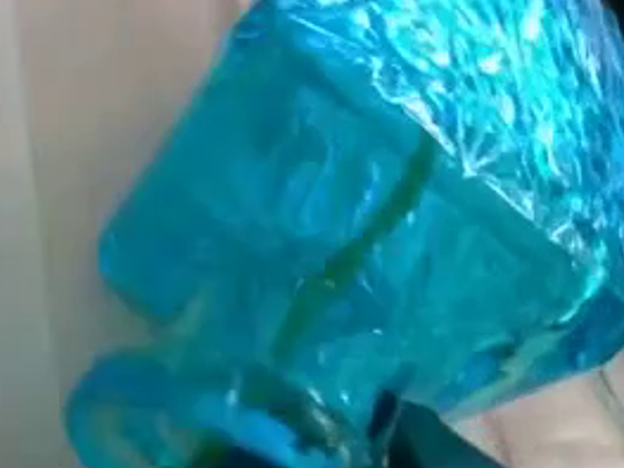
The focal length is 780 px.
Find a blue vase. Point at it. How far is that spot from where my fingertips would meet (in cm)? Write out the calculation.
Where the fingertips would meet: at (357, 449), depth: about 10.9 cm
Blue vase: at (373, 238), depth: about 9.7 cm
Ahead = object depth - fingertip depth = 9.7 - 10.9 = -1.2 cm
Right of the fingertips: about 0.1 cm
Down from the fingertips: about -2.8 cm
Distance = sqrt(ahead^2 + right^2 + down^2) = sqrt((-1.2)^2 + 0.1^2 + (-2.8)^2) = 3.0 cm
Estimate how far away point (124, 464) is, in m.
0.11
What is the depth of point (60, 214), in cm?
13.9
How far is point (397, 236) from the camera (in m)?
0.10
